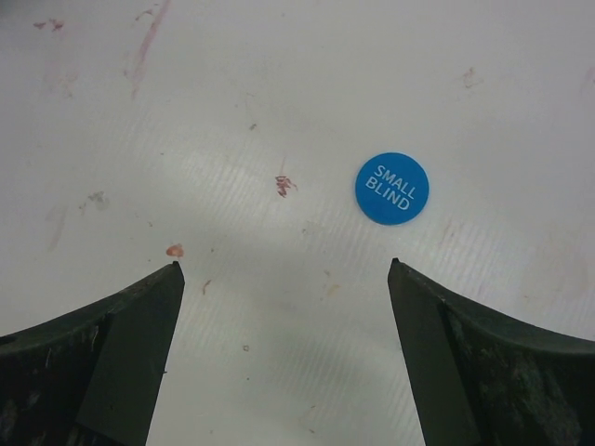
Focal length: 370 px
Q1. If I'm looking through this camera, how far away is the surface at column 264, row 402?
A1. 250mm.

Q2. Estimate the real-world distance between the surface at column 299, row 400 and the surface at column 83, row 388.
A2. 192mm.

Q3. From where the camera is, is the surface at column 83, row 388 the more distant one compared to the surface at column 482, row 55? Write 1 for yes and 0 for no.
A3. 0

